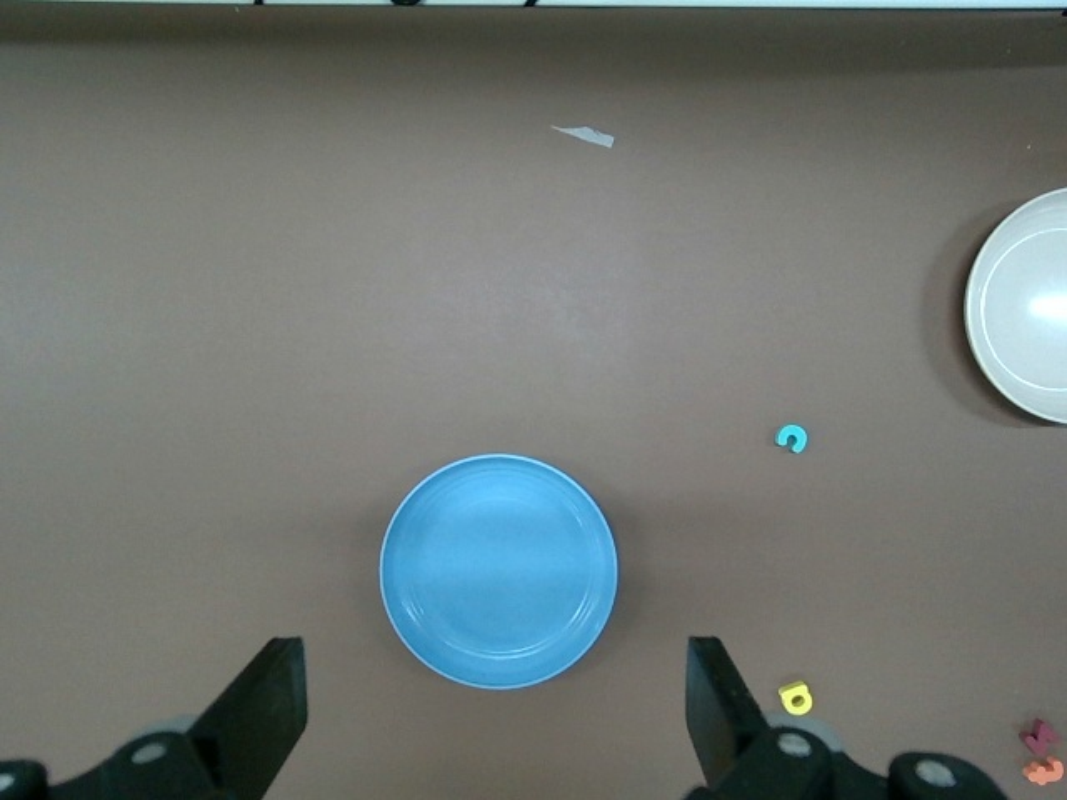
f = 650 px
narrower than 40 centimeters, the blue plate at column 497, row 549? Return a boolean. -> true
